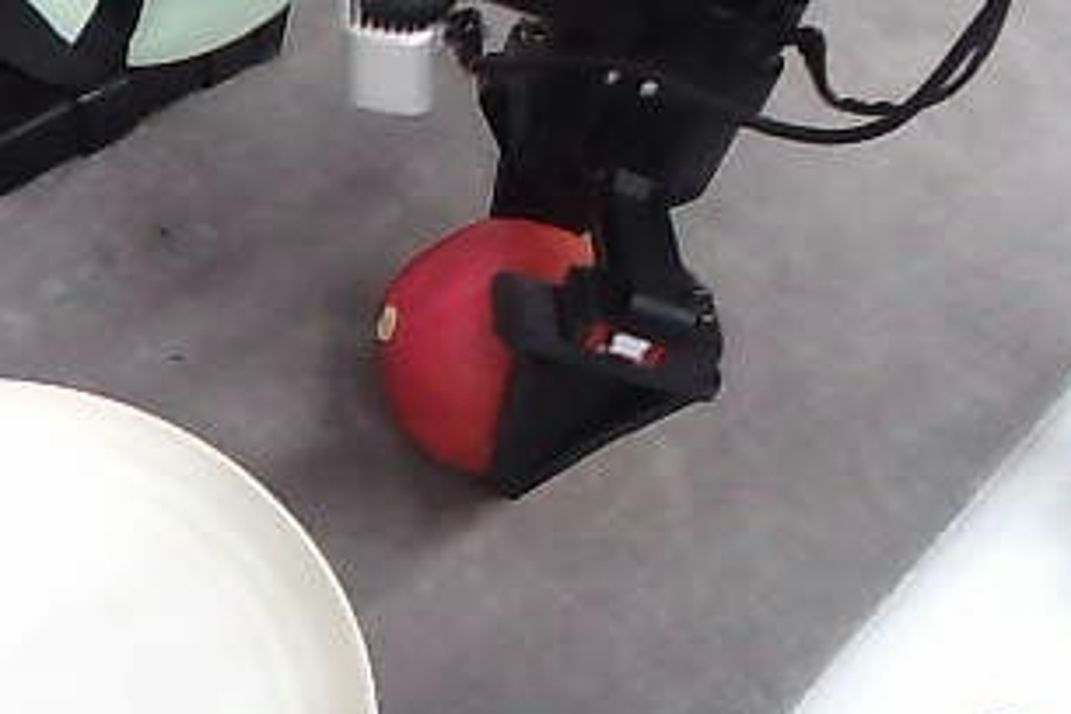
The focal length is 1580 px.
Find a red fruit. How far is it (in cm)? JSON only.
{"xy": [442, 358], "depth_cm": 46.8}
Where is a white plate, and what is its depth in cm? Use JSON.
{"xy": [92, 645], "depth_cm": 43.3}
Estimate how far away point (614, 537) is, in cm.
50.9
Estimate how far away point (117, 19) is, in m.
0.538
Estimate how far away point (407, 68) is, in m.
0.421
